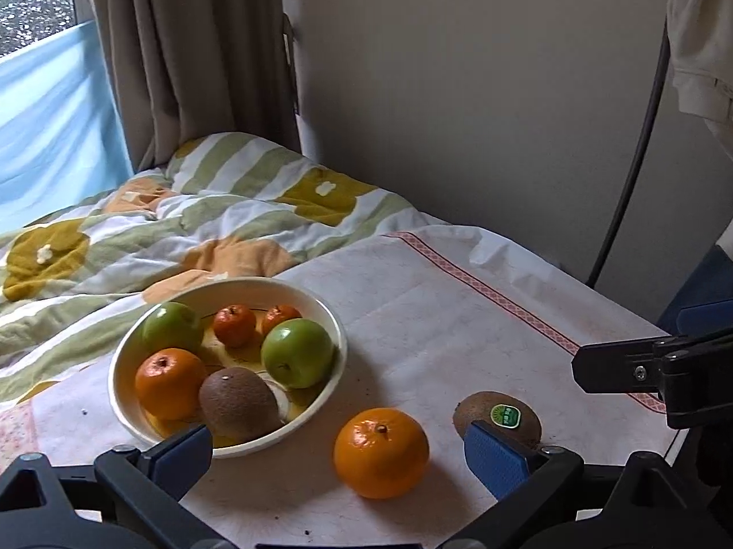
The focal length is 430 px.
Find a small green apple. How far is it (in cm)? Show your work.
Location: (298, 350)
Edge pixels: (268, 371), (328, 335)
Size in pixels = sqrt((328 - 268)^2 + (371 - 335)^2) = 70 px
True size: about 5.3 cm
Distance from the camera = focal length * true size / size in pixels = 430 * 5.3 / 70 = 32.6 cm
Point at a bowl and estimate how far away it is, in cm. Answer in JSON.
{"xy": [260, 293], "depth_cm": 41.0}
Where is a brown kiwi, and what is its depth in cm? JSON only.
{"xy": [480, 407], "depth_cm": 28.6}
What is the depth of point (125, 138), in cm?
115.7
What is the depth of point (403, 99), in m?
1.030
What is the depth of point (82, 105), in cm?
112.5
